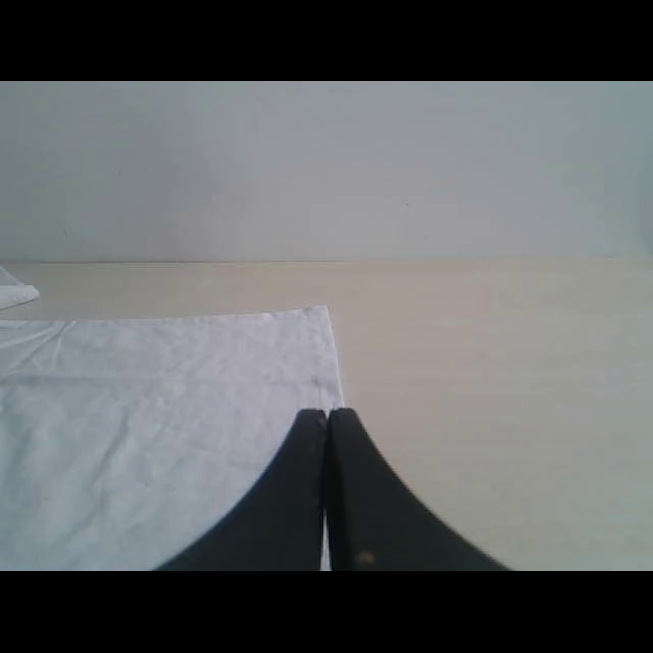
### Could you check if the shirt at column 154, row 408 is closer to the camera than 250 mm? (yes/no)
no

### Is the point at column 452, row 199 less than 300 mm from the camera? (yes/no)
no

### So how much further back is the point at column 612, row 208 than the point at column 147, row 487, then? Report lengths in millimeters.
The point at column 612, row 208 sits 287 mm further back.

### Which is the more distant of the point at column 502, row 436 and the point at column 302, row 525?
The point at column 502, row 436 is the farther one.

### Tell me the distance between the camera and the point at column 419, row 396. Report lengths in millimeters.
416 mm from the camera.

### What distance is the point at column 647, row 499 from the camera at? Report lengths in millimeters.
About 334 mm.

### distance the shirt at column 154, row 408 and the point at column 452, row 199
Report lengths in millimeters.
About 423 mm.

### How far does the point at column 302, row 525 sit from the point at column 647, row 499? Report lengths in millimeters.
About 354 mm apart.

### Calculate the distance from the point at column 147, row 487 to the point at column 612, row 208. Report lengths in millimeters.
The distance is about 602 mm.

